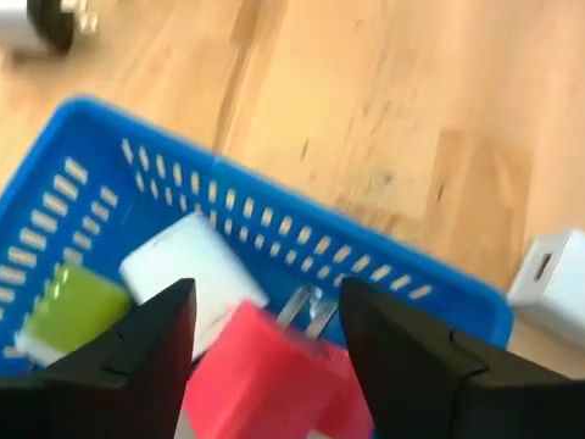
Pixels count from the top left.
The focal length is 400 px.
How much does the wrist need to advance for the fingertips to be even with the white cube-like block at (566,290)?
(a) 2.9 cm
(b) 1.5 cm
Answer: (a)
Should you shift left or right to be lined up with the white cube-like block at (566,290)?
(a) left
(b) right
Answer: (b)
